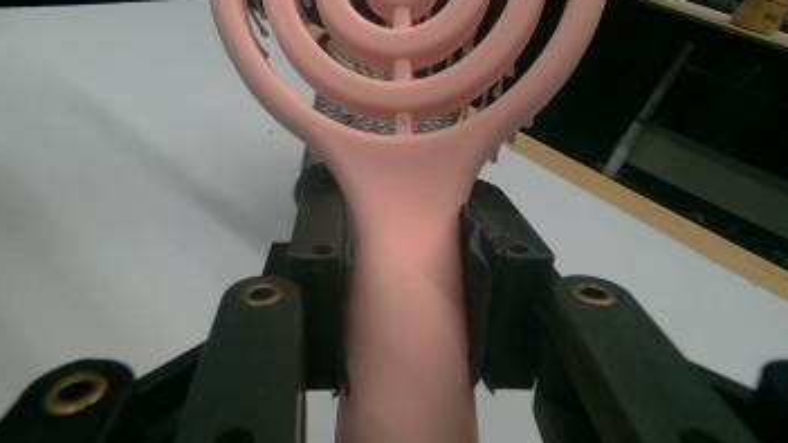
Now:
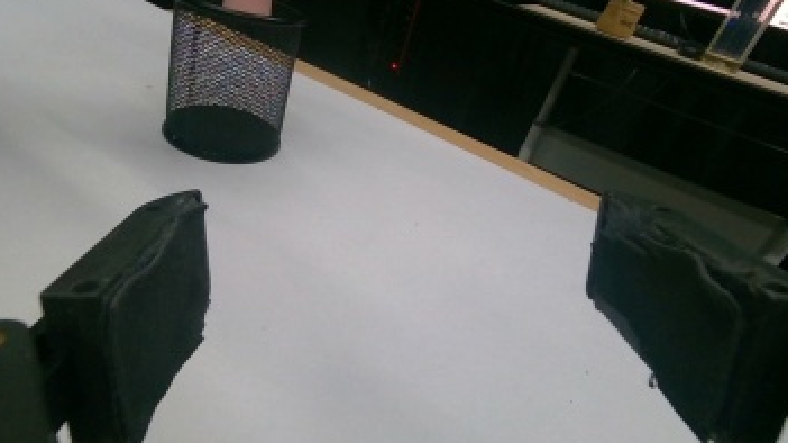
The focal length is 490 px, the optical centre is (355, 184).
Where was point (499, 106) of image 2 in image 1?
[595, 99]
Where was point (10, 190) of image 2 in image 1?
[153, 297]
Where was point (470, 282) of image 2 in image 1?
hidden
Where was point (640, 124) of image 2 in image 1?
[764, 127]
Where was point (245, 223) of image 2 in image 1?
hidden
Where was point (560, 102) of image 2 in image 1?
[667, 97]
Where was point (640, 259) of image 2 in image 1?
on the gripper
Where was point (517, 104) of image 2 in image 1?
[616, 97]
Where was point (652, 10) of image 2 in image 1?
out of view
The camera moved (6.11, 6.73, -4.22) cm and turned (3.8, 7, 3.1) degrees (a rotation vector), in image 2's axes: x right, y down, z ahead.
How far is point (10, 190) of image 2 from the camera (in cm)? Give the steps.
In image 1: (153, 297)
Lens distortion: small
Without the rotation = (153, 297) rotated by (-3.8, -7, -3.1) degrees = (82, 353)
Shift in y = 353 - 190 = 163 px
Pixels from centre = 353 - 184 = 169 px
Depth = (focal length × move down - pixels from centre × move ahead) / shift = (490 × 6.73 - 169 × (-4.22)) / 163 = (3297.7 - (-713.18)) / 163 = 4010.88 / 163 = 24.6 cm
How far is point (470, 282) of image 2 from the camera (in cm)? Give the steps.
In image 1: hidden, so can't triangulate
Estimated depth ≈ 27.7 cm
